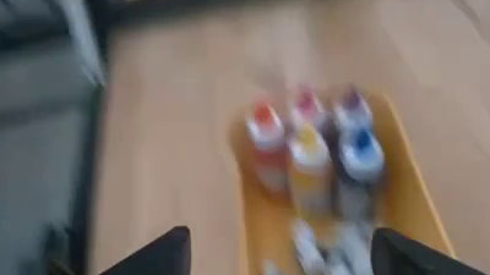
- Give me the depth of the bottle at column 311, row 179.
(A) 26.2 in
(B) 12.1 in
(C) 38.5 in
(D) 17.8 in
- (B)
- how wide would u say the bottle at column 311, row 179 is
(A) 2.7 in
(B) 11.8 in
(C) 1.3 in
(D) 5.6 in
- (C)
- Let me check the distance from the bottle at column 311, row 179 to the yellow tray at column 407, row 210.
(A) 3.1 in
(B) 5.6 in
- (A)
